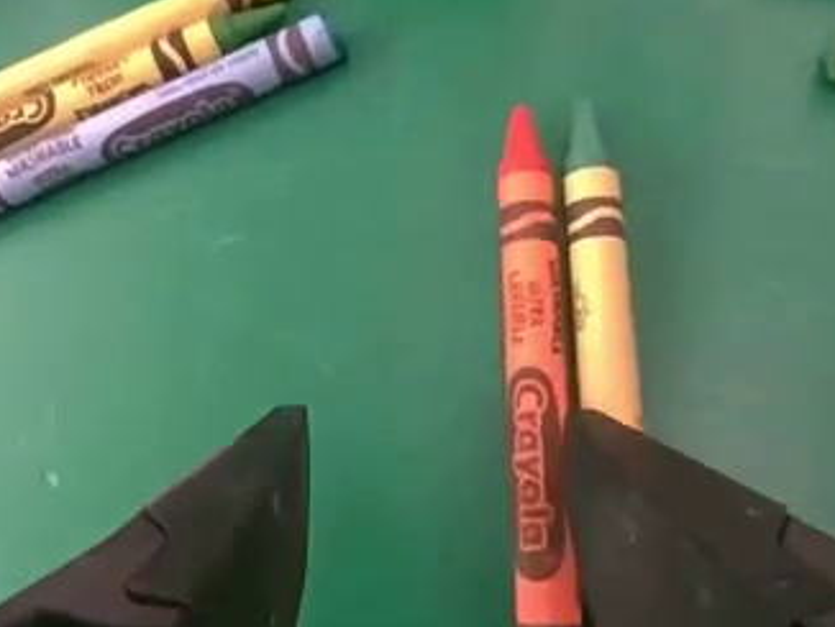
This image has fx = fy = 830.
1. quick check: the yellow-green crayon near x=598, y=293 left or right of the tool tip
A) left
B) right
B)
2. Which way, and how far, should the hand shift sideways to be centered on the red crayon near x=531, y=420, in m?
right by 0.014 metres
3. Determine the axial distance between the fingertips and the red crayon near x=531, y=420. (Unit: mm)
8 millimetres
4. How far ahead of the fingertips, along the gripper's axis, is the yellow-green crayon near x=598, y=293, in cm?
1.7 centimetres
